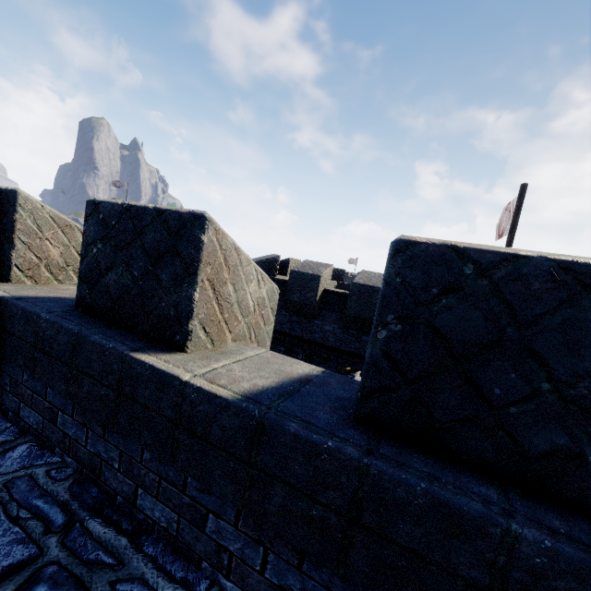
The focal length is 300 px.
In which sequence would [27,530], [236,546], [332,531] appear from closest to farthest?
[332,531] → [236,546] → [27,530]

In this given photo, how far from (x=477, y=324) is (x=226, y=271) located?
65.4 inches

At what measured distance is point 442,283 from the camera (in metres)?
1.35

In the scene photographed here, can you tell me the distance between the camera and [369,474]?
1231 mm

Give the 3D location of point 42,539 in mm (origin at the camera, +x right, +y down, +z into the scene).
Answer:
(-1424, 1377, 1666)

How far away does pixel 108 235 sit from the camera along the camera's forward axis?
238cm

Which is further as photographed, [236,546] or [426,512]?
[236,546]

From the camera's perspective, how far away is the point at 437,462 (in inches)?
52.4

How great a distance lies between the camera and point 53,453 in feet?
7.50

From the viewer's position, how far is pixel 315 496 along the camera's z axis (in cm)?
134

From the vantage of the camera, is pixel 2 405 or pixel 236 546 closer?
pixel 236 546

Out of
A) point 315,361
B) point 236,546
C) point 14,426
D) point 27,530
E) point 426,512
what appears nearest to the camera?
point 426,512

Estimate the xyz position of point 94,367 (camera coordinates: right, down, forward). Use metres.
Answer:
(-1.38, 0.49, 2.03)

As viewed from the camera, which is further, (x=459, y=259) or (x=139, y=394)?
(x=139, y=394)

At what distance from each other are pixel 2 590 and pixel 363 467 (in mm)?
1828

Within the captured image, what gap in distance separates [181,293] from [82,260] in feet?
3.86

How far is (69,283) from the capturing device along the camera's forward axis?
3.58 metres

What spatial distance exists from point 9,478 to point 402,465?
2561 mm

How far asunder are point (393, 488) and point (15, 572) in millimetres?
1935

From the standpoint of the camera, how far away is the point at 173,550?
174 cm

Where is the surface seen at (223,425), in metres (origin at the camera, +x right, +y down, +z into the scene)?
(-0.38, 0.68, 1.56)

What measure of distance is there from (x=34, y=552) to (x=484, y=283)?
2.67 meters

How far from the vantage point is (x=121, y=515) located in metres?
1.89
